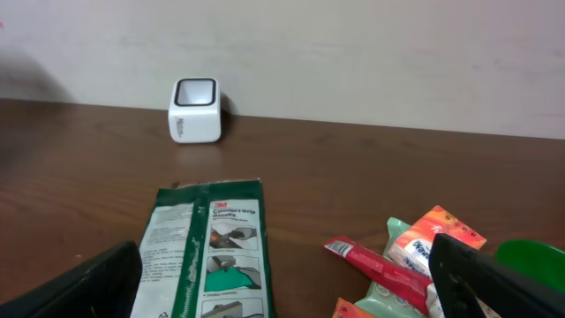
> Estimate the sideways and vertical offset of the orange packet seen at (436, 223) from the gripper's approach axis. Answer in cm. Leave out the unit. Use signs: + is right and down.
[14.9, 9.9]
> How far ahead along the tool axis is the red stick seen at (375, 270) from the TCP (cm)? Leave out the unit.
12.7
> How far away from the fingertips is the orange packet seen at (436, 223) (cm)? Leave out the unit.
23.5
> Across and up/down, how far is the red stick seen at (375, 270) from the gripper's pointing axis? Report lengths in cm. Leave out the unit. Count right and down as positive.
[8.8, 13.5]
